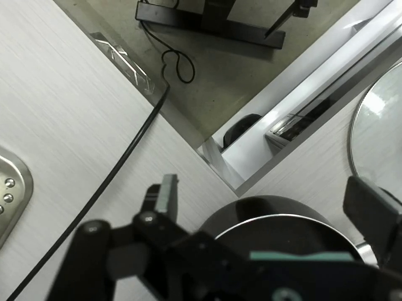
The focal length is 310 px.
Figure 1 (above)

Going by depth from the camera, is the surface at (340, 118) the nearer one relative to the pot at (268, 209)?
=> Nope
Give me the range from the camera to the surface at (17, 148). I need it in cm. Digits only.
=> 47.5
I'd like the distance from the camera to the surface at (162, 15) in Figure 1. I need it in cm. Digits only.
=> 126.1
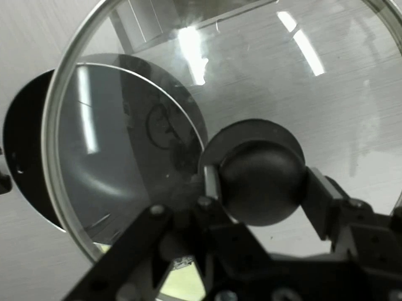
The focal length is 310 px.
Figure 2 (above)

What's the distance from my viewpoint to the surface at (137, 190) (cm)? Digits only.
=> 21.4
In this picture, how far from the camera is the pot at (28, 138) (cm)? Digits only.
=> 37.6
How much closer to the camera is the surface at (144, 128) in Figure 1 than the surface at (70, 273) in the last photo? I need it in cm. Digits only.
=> 14.6
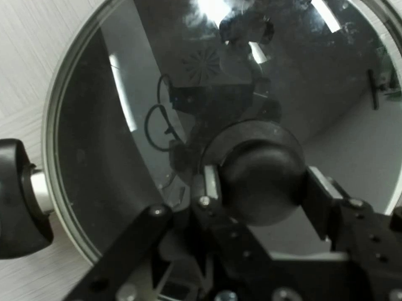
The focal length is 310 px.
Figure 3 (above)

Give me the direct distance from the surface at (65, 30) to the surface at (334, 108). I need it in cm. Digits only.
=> 23.8
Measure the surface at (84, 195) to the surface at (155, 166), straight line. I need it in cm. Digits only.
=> 5.4
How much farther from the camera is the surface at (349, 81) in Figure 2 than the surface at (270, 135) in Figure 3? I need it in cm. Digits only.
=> 24.0
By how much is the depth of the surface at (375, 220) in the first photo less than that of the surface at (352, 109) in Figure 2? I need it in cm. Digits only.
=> 28.7
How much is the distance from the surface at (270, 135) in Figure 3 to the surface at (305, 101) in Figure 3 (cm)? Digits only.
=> 5.4
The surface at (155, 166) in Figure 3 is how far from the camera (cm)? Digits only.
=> 20.7
